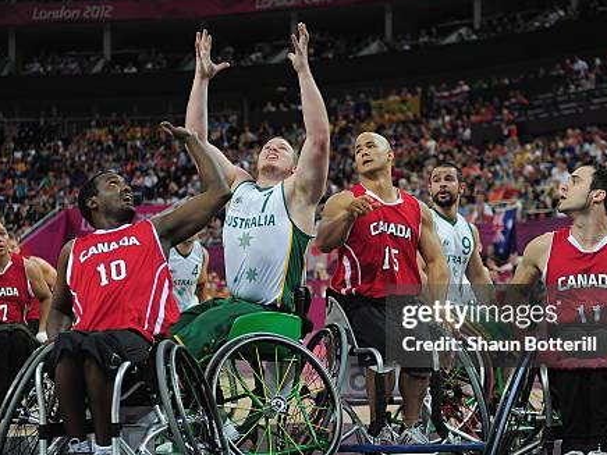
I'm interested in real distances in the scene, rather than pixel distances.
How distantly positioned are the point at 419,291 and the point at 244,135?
85.1ft

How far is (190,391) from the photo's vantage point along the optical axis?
5767mm

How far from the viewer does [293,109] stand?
3546 centimetres

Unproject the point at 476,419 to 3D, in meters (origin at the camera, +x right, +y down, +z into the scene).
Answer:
(1.15, 1.28, 7.55)

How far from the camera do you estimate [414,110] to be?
3210cm

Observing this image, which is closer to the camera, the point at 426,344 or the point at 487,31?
the point at 426,344

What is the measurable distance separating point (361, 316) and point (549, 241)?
141 cm

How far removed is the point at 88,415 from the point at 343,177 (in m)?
21.3

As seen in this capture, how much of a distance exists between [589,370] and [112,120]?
3335 centimetres

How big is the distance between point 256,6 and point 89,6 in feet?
19.5

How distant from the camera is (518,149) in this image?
80.3ft

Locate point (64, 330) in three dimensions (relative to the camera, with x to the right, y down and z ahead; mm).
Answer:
(-1235, 533, 5894)

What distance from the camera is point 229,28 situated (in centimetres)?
3993

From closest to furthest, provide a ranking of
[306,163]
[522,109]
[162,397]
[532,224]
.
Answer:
[162,397] < [306,163] < [532,224] < [522,109]

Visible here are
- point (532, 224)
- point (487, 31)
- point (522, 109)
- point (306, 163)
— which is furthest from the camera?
point (487, 31)

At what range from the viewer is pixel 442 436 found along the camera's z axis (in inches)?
273

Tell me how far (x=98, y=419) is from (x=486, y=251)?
554 inches

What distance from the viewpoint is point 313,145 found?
6.53 meters

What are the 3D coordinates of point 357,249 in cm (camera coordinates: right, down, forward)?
(34, 14, 724)

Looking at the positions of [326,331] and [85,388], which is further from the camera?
[326,331]

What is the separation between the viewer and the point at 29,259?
1069cm

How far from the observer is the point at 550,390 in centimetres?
595

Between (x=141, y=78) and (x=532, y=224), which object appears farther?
(x=141, y=78)
